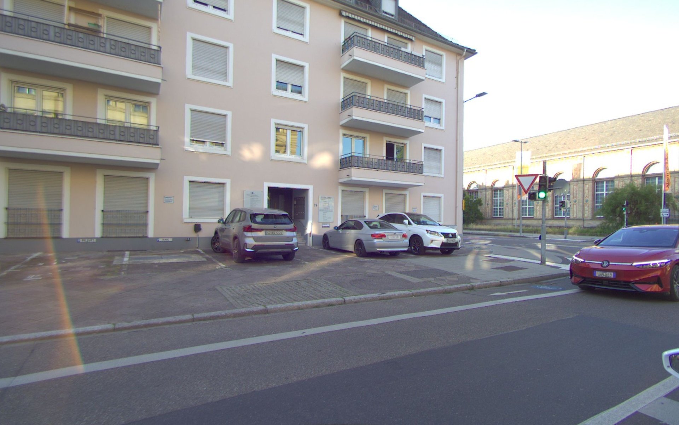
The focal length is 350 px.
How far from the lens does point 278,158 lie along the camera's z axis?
15.3 m

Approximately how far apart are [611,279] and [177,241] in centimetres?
1347

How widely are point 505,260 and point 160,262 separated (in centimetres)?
1130

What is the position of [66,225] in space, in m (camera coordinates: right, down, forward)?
(-9.15, 0.33, 11.56)

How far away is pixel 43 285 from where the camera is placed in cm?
683

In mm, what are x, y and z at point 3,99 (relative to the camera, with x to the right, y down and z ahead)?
(-10456, -3417, 10761)

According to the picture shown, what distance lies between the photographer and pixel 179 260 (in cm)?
999

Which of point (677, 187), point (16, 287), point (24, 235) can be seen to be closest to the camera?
point (16, 287)

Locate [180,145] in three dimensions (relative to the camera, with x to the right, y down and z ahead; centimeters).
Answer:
(-617, -256, 1328)

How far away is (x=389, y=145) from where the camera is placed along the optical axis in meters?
21.6

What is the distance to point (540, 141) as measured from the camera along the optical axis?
52.5 meters

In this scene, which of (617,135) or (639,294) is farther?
(617,135)

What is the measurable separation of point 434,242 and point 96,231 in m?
12.1

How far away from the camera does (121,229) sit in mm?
12406

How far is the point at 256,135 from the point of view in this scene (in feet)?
48.4

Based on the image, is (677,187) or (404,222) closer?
(404,222)

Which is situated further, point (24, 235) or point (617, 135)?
point (617, 135)

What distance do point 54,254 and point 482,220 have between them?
55.9 meters

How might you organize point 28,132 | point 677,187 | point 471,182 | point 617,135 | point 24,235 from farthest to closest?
point 471,182
point 617,135
point 677,187
point 24,235
point 28,132

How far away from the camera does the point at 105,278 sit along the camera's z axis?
7.64 metres

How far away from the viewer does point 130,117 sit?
12.8 metres

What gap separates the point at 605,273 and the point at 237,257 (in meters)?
9.22

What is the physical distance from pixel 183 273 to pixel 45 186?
6.98 metres
